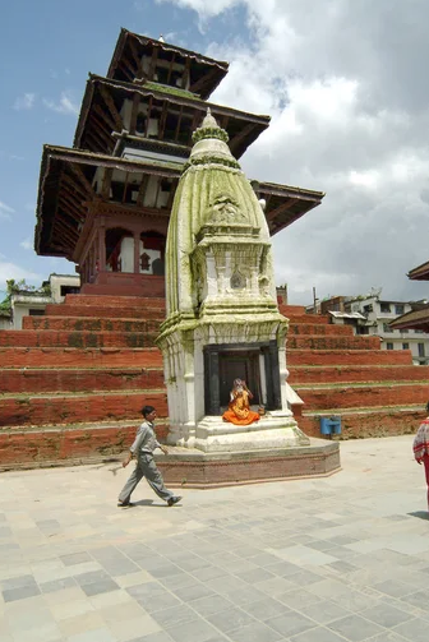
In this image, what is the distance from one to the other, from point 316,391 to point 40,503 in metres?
7.98

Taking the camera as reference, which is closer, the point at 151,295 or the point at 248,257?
the point at 248,257

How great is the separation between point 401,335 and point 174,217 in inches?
1574

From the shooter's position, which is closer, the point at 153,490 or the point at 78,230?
the point at 153,490

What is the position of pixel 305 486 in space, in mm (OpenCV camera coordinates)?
(1369, 2487, 7234)

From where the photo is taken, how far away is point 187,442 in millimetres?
8824

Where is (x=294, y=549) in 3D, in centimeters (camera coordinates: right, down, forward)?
(74, 212, 445)

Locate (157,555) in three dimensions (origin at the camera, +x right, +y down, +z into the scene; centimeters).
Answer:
(-53, 219, 451)

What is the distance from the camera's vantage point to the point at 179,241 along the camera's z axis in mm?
9793

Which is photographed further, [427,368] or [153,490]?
[427,368]

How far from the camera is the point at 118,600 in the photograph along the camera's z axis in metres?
3.55

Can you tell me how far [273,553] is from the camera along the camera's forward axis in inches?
173

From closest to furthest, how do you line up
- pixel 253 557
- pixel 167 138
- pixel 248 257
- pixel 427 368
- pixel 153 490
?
pixel 253 557 → pixel 153 490 → pixel 248 257 → pixel 427 368 → pixel 167 138

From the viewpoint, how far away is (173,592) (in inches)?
144

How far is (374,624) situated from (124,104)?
69.3 feet

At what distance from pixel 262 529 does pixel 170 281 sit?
6078 millimetres

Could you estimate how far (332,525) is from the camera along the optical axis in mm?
5171

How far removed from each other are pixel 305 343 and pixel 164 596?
41.1 feet

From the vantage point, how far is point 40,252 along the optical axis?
83.3 ft

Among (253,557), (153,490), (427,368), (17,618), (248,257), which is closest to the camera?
(17,618)

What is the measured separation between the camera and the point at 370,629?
116 inches

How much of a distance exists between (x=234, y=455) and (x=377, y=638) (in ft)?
15.8

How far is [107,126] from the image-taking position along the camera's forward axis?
69.7 feet
